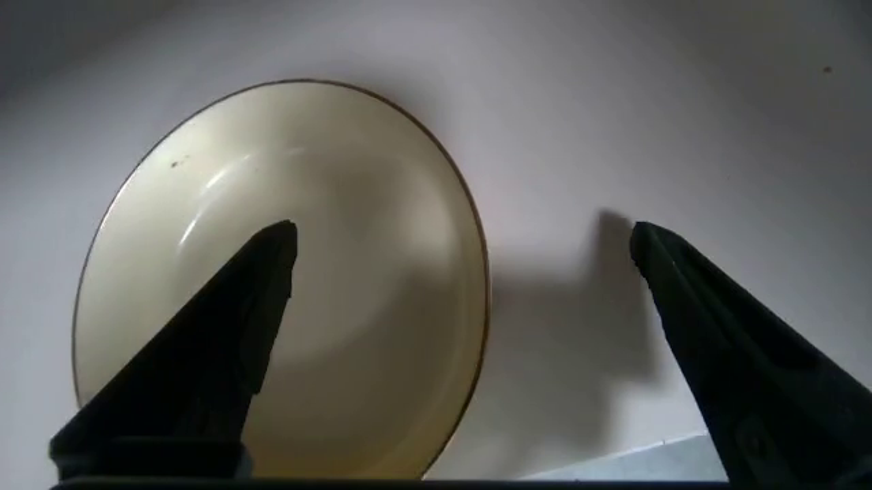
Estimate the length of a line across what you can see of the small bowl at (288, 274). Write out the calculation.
Physical size ≈ 14.7 cm
Opposite edges: (111, 207), (483, 348)
Size in the image = sqrt((483 - 111)^2 + (348 - 207)^2) = 398 px
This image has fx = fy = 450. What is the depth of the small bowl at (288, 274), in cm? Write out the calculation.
Distance from the camera = focal length * physical size / size in the image = 450 * 14.7 / 398 = 16.6 cm
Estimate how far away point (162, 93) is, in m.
0.24
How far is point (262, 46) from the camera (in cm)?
22.8
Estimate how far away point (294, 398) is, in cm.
17.1
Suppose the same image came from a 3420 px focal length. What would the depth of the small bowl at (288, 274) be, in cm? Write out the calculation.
Distance from the camera = focal length * physical size / size in the image = 3420 * 14.7 / 398 = 126.3 cm
